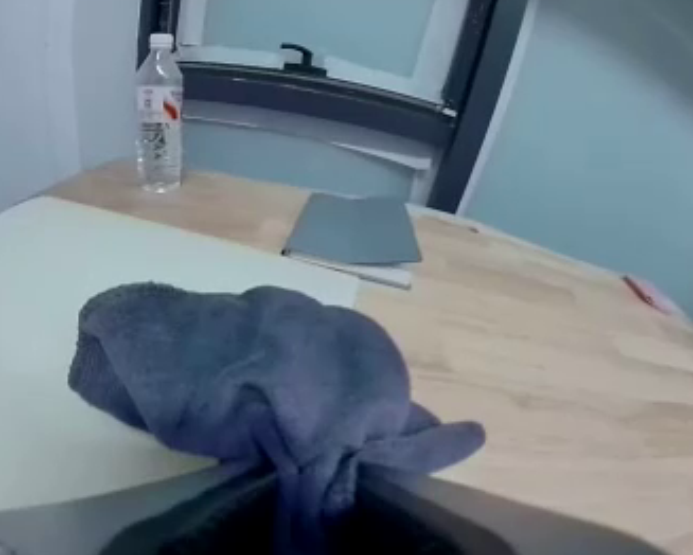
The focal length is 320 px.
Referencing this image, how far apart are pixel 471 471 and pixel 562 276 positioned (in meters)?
0.481

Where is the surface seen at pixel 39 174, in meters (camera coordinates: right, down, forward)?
(-0.817, -0.299, 0.630)

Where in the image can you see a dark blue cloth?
[240, 369]

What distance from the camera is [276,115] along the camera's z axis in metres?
0.876

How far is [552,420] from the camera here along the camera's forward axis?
0.783 ft

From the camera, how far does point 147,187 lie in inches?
17.34

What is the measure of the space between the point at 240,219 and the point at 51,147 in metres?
0.662

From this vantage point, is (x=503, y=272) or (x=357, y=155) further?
(x=357, y=155)

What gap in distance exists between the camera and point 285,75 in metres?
0.788

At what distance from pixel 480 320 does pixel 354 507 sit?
292 millimetres

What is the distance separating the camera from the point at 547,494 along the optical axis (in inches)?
7.05

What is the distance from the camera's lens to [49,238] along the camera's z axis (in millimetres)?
188

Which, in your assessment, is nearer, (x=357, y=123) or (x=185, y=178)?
(x=185, y=178)

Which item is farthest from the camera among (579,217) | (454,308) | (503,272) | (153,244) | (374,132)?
(579,217)

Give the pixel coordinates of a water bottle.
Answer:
[155, 115]

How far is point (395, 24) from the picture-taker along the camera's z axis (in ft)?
2.499

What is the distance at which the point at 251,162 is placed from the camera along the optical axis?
96.2cm

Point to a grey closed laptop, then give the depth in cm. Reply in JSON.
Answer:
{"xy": [354, 231], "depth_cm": 40.3}

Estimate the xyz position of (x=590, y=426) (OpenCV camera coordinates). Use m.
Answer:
(0.227, 0.131, 0.240)

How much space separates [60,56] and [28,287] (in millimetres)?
747
